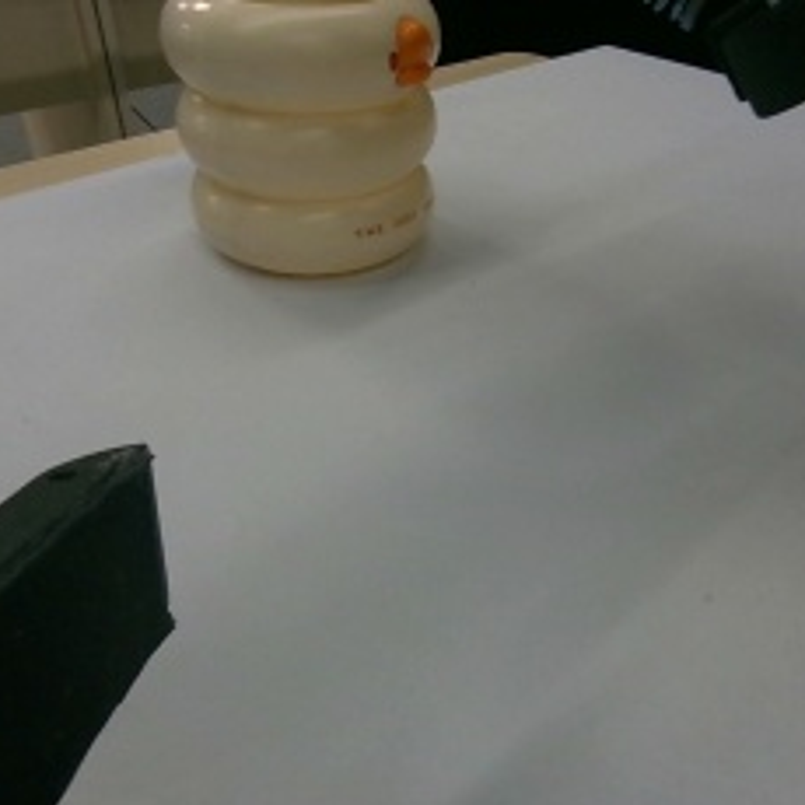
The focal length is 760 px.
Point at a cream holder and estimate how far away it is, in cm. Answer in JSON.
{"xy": [302, 134], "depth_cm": 27.2}
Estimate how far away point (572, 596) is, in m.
0.20
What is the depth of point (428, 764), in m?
0.16
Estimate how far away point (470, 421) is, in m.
0.25
